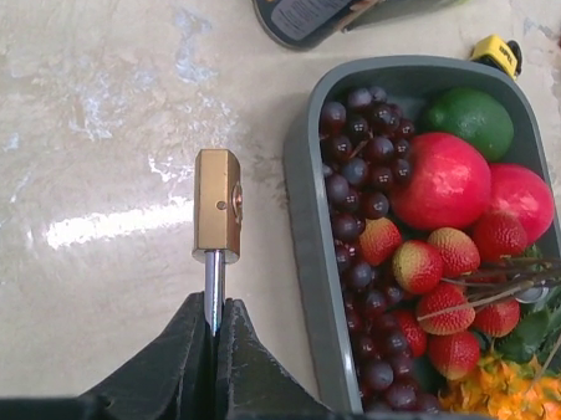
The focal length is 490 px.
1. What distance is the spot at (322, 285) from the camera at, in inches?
~12.5 inches.
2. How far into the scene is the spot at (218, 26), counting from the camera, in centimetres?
~36.7 centimetres.
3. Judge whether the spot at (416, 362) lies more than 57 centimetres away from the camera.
Nope.
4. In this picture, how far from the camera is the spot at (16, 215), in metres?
~0.275 metres.
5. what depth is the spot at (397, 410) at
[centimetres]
~3.3 centimetres.
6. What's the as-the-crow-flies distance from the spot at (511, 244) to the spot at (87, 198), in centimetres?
~29.9 centimetres.
